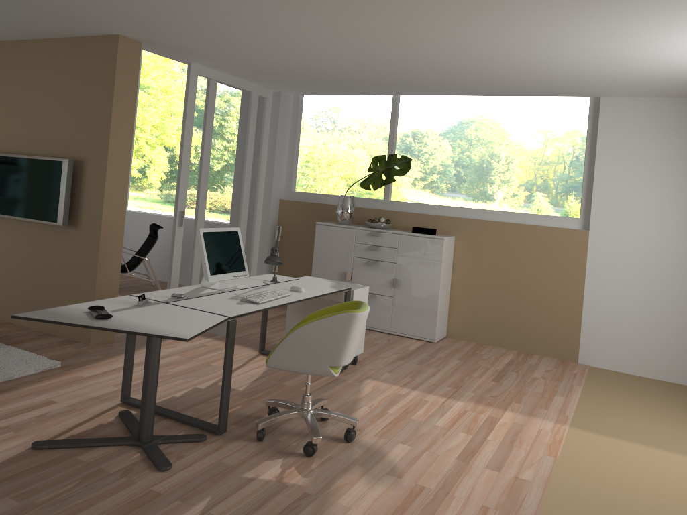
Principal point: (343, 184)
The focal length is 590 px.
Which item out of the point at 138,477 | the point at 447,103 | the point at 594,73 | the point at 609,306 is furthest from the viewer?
the point at 447,103

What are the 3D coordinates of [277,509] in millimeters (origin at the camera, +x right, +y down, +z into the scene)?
(-302, 1487, 2701)

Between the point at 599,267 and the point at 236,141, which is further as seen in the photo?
the point at 236,141

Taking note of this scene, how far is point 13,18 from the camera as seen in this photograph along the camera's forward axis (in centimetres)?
476

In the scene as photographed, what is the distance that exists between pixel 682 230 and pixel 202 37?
462 cm

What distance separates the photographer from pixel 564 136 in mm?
6045

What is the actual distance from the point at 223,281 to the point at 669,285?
4.05 meters

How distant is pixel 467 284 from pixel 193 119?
3358mm

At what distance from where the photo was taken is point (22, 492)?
265cm

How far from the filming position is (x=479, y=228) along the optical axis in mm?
6276

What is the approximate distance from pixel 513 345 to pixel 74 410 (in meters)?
4.20

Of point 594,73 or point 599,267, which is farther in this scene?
point 599,267

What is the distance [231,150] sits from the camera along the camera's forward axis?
21.8 ft

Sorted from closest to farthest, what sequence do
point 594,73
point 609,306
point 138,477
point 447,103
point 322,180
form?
1. point 138,477
2. point 594,73
3. point 609,306
4. point 447,103
5. point 322,180

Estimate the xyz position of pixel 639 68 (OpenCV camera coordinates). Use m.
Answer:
(2.30, -0.90, 4.58)

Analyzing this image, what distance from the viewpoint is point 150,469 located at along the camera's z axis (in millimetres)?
2966

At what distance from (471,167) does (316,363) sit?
12.0ft

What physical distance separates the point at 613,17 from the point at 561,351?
3.61 m

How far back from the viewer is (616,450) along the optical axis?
3732mm

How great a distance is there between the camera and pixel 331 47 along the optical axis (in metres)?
4.79

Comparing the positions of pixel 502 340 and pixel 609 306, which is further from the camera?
pixel 502 340

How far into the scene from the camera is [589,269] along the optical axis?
578 centimetres

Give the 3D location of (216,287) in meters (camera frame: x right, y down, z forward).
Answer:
(-0.92, 0.74, 4.27)
